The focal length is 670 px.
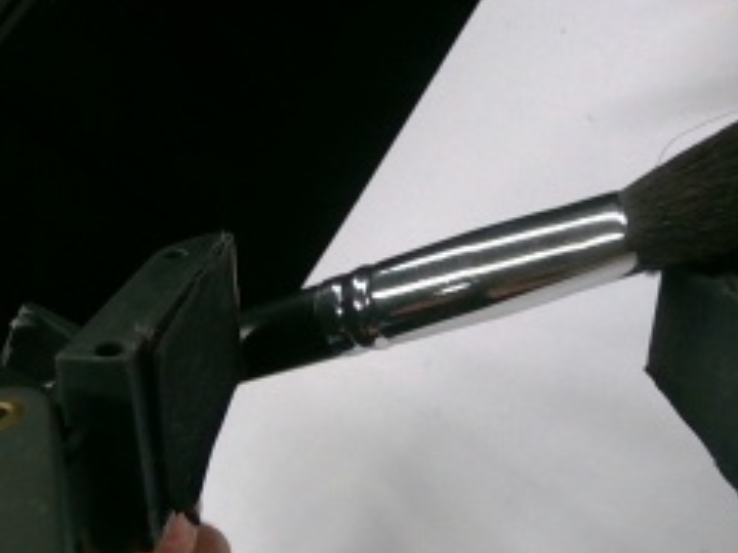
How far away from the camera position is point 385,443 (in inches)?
11.42

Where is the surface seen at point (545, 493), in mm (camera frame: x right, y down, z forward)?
(54, 66, 203)

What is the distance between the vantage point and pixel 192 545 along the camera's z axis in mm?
178

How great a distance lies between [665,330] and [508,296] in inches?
0.93

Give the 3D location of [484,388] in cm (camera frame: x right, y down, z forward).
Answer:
(4.4, 4.3, 25.5)

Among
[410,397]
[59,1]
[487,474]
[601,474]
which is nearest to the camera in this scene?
[601,474]

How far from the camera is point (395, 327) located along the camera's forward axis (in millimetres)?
103

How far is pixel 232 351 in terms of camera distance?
98 millimetres

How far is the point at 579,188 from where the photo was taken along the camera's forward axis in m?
0.275

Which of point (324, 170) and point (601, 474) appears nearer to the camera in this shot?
point (601, 474)

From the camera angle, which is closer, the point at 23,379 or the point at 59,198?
the point at 23,379

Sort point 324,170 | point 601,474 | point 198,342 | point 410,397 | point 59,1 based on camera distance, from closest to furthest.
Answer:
point 198,342
point 601,474
point 410,397
point 59,1
point 324,170

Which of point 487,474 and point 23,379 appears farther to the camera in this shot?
point 487,474

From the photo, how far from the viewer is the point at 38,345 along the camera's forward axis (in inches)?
4.98

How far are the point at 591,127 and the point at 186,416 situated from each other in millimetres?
260

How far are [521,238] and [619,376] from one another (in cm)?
12.8

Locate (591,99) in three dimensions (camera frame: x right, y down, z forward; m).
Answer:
(0.105, -0.083, 0.309)

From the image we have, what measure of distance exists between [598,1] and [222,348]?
13.66 inches

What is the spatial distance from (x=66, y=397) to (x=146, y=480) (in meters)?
0.012

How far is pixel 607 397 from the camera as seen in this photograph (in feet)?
0.665

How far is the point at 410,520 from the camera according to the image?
0.812ft

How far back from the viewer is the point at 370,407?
1.047 feet
